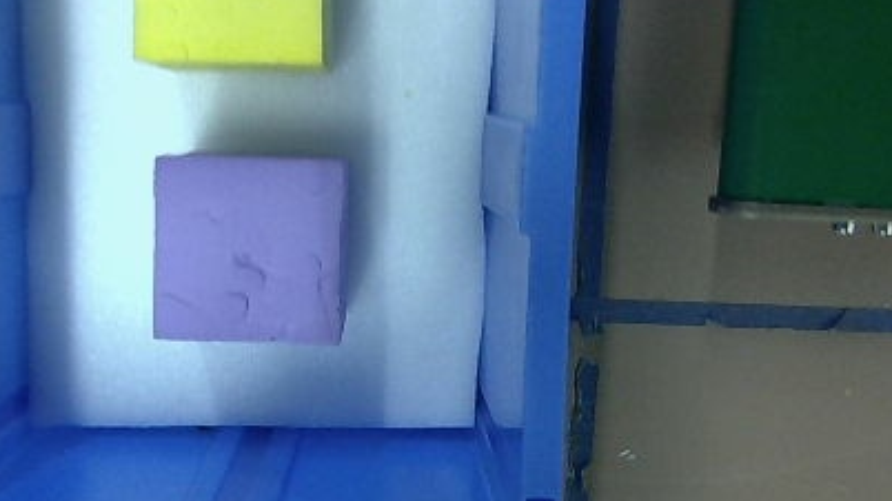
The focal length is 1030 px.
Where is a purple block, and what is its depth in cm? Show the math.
Location: (247, 269)
Edges: (157, 246), (343, 250)
Size in pixels = √((343 − 157)² + (250 − 246)²) = 186 px
Actual size ≈ 5.9 cm
Depth = focal length × actual size / size in pixels = 1030 × 5.9 / 186 = 32.7 cm
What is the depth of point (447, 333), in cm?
39.3
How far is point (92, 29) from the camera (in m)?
0.375
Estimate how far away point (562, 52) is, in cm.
27.6
